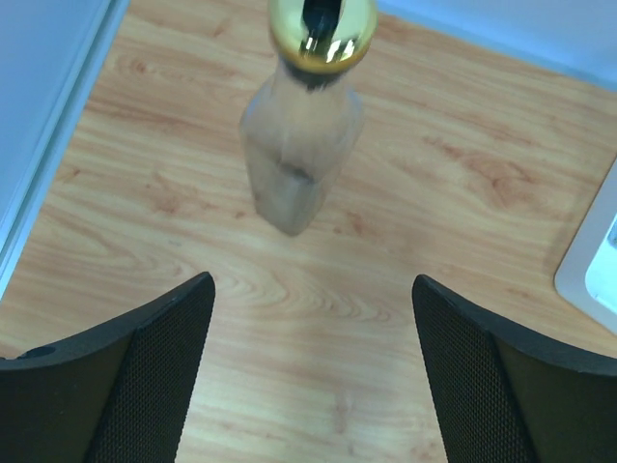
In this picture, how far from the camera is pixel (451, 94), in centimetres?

approx. 40.8 centimetres

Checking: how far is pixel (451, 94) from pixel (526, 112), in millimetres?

approx. 89 millimetres

